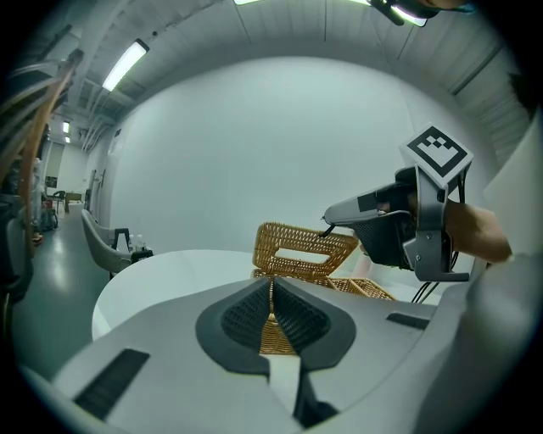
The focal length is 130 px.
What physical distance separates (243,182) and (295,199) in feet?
0.944

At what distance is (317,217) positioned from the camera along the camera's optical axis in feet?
1.950

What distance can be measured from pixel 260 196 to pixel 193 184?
0.458m

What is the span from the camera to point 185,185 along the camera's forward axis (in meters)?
0.759

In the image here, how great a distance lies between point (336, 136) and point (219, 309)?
789 mm

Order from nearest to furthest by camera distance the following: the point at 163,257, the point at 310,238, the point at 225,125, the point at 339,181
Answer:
the point at 310,238 → the point at 163,257 → the point at 339,181 → the point at 225,125

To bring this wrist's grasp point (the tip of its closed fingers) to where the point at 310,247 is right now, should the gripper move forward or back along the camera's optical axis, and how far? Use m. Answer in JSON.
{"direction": "forward", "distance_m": 0.113}

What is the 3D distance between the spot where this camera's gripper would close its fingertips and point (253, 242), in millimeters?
562

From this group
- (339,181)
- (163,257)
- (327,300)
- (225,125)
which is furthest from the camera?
(225,125)

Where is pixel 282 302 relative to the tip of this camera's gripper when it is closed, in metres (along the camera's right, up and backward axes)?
(0.001, -0.015, 0.020)

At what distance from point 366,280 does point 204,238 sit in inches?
31.43

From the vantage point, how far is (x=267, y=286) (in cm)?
9.9

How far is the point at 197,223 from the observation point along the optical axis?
2.402 feet

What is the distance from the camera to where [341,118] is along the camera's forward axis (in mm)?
564

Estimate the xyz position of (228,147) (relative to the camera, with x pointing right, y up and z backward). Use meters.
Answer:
(-0.249, 0.408, -0.694)

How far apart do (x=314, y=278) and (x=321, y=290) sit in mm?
226

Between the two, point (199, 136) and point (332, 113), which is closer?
point (332, 113)

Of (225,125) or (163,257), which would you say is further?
(225,125)

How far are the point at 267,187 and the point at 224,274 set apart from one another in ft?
1.456

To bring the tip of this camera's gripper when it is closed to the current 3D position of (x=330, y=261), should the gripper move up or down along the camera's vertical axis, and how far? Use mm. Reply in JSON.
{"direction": "down", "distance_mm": 43}

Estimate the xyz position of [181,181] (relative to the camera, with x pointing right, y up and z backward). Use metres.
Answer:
(-0.607, 0.231, -0.767)

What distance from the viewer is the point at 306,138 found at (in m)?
0.603

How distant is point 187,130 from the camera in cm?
77.8

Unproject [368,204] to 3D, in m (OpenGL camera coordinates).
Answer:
(0.112, 0.012, -0.126)

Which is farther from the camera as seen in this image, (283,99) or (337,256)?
(283,99)

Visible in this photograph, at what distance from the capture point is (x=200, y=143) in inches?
29.21

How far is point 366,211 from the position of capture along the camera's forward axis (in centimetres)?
12.7
